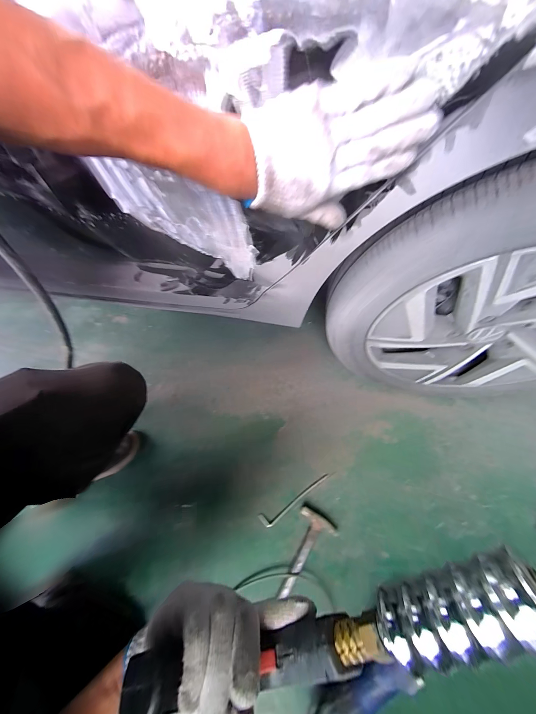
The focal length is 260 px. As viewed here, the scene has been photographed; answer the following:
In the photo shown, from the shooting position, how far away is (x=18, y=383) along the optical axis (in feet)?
1.23

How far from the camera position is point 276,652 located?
0.23m

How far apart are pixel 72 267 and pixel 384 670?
3.201 feet

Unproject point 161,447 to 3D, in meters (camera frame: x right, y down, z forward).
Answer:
(-0.305, 0.260, 0.731)

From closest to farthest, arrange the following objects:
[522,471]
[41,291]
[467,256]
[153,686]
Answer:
[153,686]
[467,256]
[41,291]
[522,471]

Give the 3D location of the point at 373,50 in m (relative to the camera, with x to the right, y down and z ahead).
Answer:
(0.085, -0.247, 0.205)

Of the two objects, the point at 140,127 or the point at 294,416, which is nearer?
the point at 140,127

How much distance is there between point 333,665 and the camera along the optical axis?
192mm

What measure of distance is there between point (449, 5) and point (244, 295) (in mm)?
403

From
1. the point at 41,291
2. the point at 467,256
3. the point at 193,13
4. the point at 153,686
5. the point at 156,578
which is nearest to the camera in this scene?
the point at 153,686

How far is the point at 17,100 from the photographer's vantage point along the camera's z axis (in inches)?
6.78

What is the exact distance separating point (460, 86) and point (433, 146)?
43 mm

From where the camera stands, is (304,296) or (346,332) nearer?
(304,296)

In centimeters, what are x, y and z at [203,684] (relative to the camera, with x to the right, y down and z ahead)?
(-4.7, 24.1, 18.8)

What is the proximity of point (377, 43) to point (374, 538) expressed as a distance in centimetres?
82.4

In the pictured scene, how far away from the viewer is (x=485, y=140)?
0.24 metres

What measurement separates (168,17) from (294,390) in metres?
0.74

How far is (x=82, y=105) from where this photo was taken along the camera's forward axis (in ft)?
0.59

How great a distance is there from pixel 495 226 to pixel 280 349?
2.003 feet

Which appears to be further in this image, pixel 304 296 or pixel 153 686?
pixel 304 296

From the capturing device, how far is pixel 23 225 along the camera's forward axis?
435 millimetres

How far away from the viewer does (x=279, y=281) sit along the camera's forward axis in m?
0.47

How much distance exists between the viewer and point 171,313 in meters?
0.96
